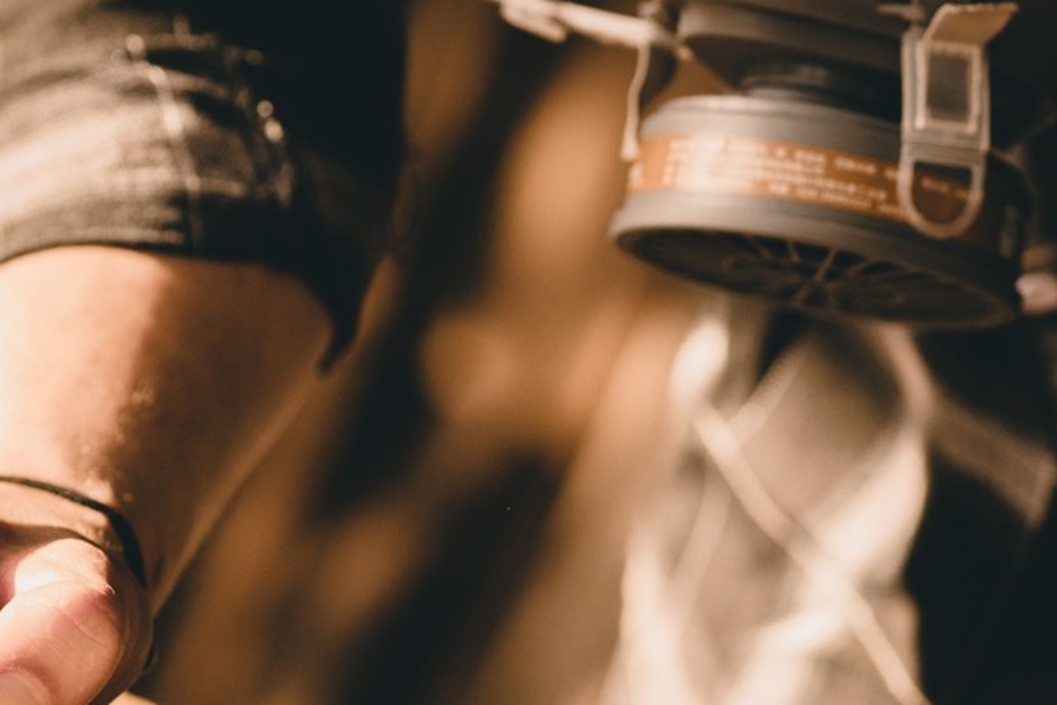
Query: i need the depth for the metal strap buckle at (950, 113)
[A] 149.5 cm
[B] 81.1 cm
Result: [B]
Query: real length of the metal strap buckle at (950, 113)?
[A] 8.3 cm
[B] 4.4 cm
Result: [B]
